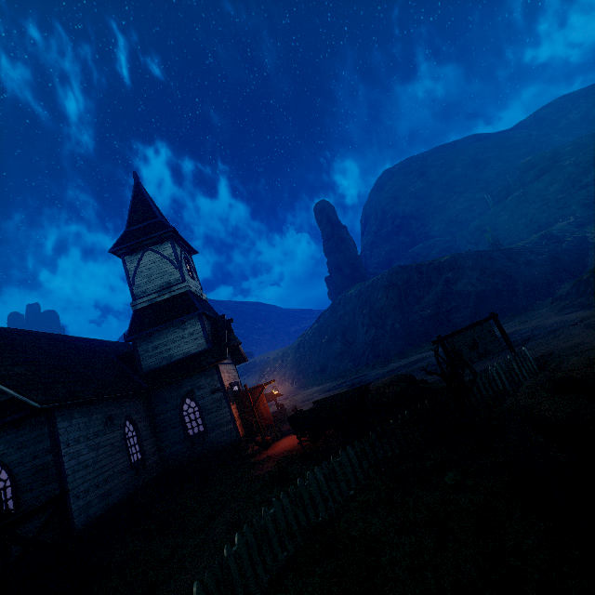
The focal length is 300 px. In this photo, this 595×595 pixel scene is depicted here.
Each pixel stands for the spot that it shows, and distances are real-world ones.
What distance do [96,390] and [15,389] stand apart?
113 inches

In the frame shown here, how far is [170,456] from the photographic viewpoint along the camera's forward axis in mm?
14992

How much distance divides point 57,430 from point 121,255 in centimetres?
1106

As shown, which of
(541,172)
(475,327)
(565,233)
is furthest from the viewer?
(541,172)

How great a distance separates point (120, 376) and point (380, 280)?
44234 mm

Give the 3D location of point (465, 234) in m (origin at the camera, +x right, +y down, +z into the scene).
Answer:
(41.28, -15.44, 73.19)

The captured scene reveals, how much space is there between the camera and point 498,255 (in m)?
39.3

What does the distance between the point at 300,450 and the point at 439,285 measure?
3259 centimetres

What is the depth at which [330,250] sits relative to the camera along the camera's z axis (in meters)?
79.0

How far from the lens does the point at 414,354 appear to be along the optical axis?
31.8 metres

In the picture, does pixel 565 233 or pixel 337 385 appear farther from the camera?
pixel 565 233

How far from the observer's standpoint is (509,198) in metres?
63.5

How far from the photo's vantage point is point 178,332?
16469 millimetres

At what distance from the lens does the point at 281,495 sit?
5758 millimetres

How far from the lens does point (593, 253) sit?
1362 inches

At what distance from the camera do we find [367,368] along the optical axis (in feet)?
122

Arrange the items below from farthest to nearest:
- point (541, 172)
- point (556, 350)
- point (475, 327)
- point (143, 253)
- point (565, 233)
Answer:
point (541, 172), point (565, 233), point (143, 253), point (556, 350), point (475, 327)

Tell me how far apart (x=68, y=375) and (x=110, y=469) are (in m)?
4.19

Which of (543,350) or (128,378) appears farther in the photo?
(128,378)

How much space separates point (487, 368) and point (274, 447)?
35.0ft

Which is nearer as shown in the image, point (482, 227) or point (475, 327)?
point (475, 327)

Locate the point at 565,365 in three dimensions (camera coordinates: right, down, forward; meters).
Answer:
(4.33, 1.10, 4.80)

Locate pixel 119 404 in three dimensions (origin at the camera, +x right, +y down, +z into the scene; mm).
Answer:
(-8004, 4828, 13375)
